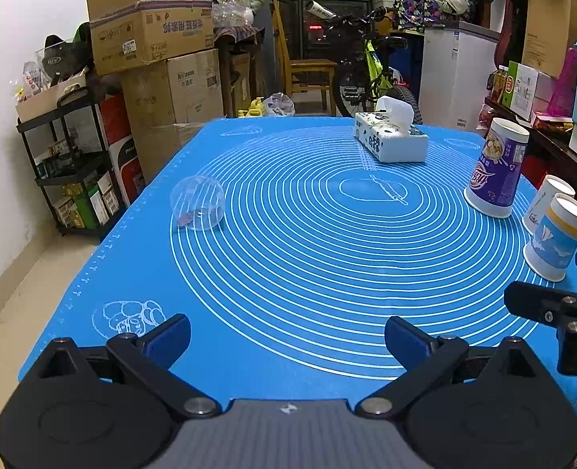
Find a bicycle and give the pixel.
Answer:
(366, 75)

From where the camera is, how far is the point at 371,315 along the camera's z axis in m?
0.242

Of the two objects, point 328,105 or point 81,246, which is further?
point 328,105

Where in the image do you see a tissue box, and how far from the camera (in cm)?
(390,138), 44.5 cm

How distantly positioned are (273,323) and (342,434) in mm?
196

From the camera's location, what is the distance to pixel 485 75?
1.125 metres

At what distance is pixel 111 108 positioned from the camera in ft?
3.137

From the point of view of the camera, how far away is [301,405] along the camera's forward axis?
59 mm

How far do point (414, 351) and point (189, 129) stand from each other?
3.718 feet

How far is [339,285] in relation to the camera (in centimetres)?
27.1

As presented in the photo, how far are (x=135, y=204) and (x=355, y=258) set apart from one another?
0.316m

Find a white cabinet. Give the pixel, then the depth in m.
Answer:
(454, 67), 1.205 m

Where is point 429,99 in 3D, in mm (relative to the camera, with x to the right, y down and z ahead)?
(896, -871, 1645)

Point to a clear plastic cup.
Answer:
[197, 202]

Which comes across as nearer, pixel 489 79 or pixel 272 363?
pixel 272 363

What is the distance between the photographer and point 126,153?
110.1 cm

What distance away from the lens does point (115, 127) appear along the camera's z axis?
1005mm

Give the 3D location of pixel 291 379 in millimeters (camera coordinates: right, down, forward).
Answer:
(2, 104, 200)

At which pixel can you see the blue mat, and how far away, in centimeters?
(309, 265), 29.3 centimeters

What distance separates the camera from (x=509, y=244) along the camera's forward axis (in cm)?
30.3

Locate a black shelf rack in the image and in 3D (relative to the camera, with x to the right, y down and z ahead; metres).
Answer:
(67, 164), at (-0.830, -0.273, 0.892)

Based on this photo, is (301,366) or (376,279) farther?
(376,279)

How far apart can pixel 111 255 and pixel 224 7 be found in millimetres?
1309
